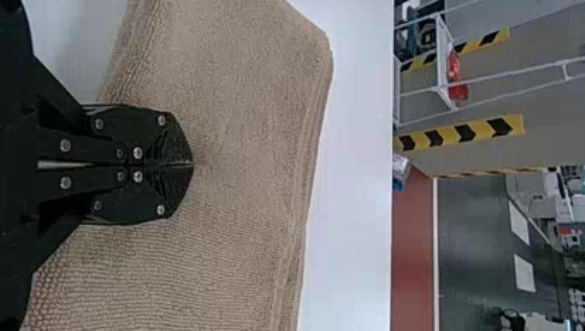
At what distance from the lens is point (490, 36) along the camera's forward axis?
197.5cm

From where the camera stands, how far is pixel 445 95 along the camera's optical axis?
5.892 feet

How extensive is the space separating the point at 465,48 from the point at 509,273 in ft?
13.958

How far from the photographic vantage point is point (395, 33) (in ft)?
8.277

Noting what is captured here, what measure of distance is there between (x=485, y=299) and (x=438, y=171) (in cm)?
214.4

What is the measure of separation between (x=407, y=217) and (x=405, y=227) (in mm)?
81

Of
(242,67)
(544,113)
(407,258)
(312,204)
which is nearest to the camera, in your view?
(242,67)

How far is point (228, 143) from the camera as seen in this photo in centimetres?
23.7

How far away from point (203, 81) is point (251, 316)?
179 mm

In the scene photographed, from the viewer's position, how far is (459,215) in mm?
3313

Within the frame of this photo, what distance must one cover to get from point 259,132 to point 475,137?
6.617 feet

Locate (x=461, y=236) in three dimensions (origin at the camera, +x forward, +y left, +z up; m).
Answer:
(3.248, -1.795, -0.762)

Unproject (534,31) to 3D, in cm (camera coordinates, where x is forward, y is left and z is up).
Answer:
(180.1, -144.6, 80.0)

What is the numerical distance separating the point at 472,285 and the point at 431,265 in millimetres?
1166

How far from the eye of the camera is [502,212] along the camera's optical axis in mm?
4978

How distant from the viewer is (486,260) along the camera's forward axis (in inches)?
152.54

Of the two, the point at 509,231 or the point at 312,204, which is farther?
the point at 509,231

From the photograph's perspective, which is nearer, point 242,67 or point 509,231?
point 242,67

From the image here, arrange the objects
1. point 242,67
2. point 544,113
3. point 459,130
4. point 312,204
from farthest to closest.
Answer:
point 459,130 > point 544,113 > point 312,204 > point 242,67

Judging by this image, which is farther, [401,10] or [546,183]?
[546,183]

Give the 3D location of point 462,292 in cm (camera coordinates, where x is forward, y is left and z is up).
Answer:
(306.9, -171.1, -127.7)

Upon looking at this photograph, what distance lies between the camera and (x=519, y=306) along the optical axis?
498.0cm

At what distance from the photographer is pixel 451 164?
7.768 ft
